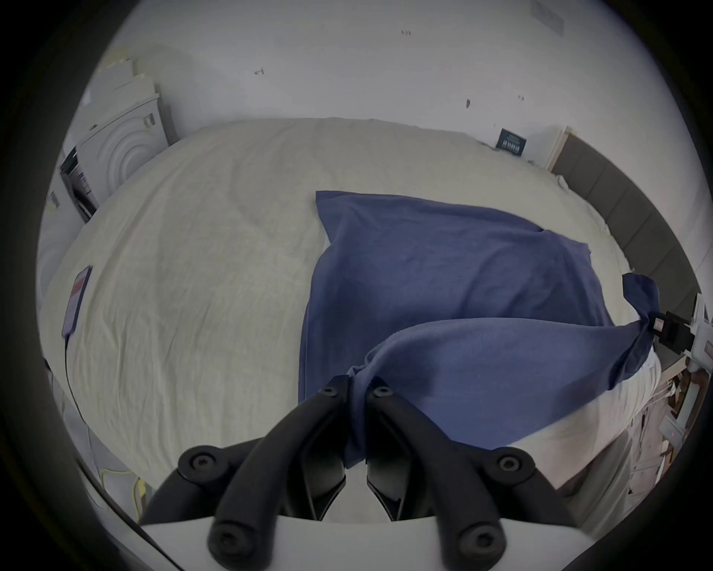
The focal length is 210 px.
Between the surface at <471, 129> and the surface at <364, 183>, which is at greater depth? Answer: The surface at <471, 129>.
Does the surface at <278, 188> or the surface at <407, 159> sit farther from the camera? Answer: The surface at <407, 159>.
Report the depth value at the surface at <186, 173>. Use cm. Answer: About 37.0 centimeters.
